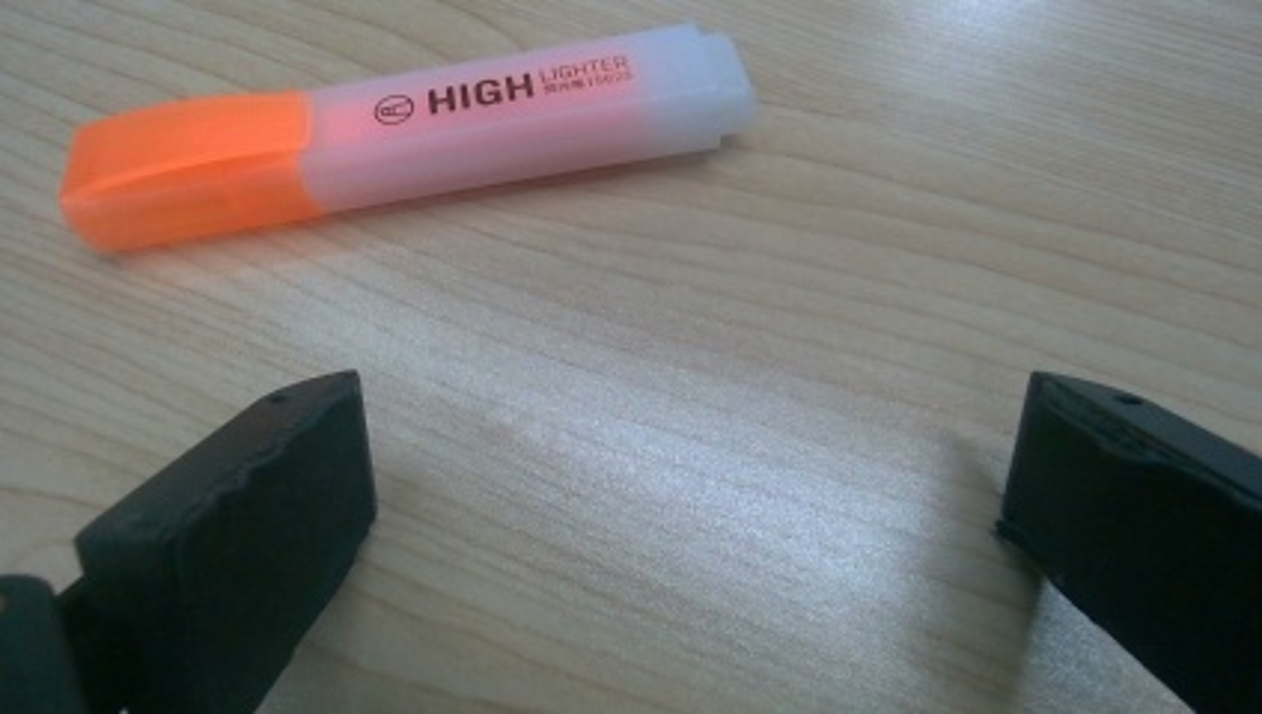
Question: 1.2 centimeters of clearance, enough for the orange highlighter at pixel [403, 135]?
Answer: No.

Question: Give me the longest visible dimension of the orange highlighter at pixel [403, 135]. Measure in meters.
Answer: I make the orange highlighter at pixel [403, 135] about 0.120 meters.

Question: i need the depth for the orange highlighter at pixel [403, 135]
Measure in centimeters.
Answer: Close to 11.3 centimeters.

